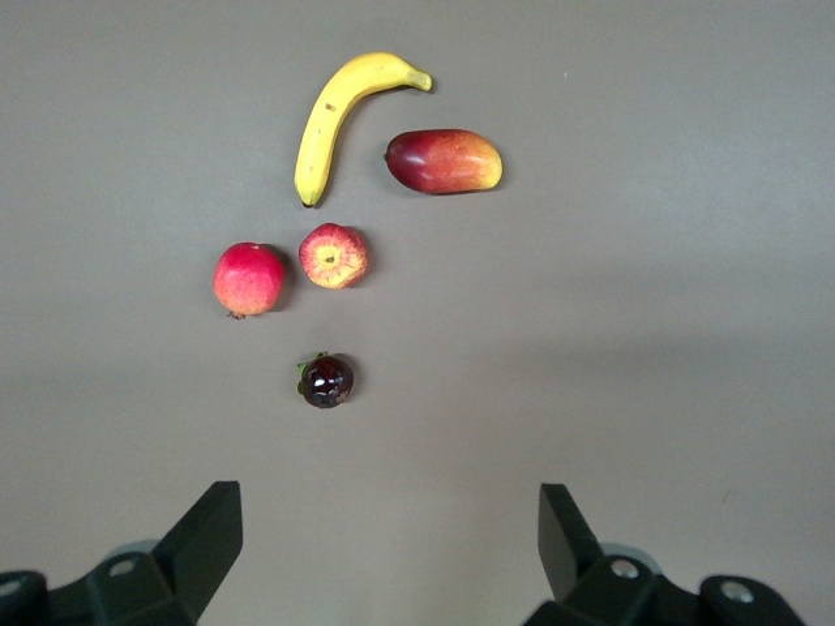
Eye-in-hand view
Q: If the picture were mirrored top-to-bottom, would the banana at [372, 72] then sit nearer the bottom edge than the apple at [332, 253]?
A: Yes
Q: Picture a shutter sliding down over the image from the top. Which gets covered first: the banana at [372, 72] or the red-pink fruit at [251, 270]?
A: The banana
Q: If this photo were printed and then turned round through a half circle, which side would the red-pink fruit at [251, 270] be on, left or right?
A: Right
